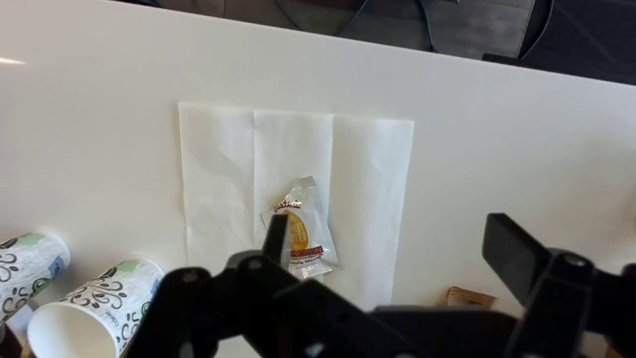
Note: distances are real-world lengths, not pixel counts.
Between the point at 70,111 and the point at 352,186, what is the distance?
312mm

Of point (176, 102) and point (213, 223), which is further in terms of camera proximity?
point (213, 223)

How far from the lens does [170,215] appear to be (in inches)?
16.42

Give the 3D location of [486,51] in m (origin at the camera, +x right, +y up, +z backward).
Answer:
(0.531, 0.417, -1.167)

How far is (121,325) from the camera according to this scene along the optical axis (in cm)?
34.5

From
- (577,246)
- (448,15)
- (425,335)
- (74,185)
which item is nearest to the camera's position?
(425,335)

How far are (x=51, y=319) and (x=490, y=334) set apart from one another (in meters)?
0.397

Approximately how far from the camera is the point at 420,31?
117.2 centimetres

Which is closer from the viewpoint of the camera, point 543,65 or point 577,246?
point 577,246

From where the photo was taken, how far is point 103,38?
364mm

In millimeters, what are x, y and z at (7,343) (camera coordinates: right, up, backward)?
(-370, -192, -433)

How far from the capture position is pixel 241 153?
38.3 cm

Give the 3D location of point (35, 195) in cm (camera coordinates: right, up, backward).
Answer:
(-33.5, -1.6, -43.0)

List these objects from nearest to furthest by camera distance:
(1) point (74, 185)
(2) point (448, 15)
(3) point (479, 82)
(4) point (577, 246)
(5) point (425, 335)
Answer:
(5) point (425, 335), (3) point (479, 82), (4) point (577, 246), (1) point (74, 185), (2) point (448, 15)

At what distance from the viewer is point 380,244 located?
0.396 meters

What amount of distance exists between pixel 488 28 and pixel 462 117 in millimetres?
989

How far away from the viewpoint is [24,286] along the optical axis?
38.4 cm

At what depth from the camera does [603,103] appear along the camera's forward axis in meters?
0.331

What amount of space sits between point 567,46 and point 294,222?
1194 millimetres

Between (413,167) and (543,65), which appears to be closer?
(413,167)

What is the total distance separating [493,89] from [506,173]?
83 millimetres

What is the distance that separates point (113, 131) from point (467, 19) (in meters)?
1.117

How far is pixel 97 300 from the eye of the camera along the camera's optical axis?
1.127ft
